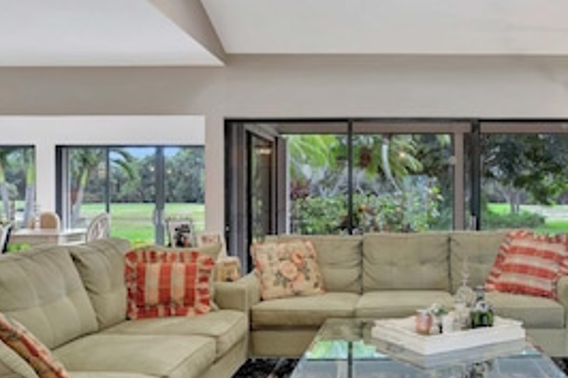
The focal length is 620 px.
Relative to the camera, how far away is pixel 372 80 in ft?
20.4

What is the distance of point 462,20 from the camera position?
17.8ft

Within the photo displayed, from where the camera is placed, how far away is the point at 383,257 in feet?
15.5

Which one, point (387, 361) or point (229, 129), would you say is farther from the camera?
point (229, 129)

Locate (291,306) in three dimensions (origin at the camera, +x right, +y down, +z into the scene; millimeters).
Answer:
(75, 802, 4266)

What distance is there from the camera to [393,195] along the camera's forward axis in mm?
6336

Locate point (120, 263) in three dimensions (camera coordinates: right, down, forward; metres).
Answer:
(-0.93, 0.46, 3.95)

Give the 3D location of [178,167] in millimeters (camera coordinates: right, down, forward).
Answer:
(-1494, -299, 9844)

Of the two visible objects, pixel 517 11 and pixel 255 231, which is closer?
pixel 517 11

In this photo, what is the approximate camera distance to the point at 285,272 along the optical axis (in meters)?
4.60

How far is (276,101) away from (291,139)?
17.8 inches

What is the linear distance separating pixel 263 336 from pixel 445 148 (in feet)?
9.84

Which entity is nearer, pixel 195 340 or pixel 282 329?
pixel 195 340

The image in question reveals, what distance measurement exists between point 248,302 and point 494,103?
10.9 feet

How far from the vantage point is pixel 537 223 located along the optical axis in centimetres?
604

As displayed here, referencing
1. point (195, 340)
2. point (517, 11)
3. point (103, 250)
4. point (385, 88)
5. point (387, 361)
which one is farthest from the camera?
point (385, 88)

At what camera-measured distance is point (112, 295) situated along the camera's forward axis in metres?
3.74

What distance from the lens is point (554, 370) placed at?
8.14 ft

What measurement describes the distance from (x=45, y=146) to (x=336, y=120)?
531 cm

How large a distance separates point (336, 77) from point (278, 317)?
2.91 m

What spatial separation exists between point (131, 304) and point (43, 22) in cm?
238

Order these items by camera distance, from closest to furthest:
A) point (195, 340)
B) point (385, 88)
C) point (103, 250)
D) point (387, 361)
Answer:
point (387, 361) < point (195, 340) < point (103, 250) < point (385, 88)

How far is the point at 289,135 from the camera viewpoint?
659cm
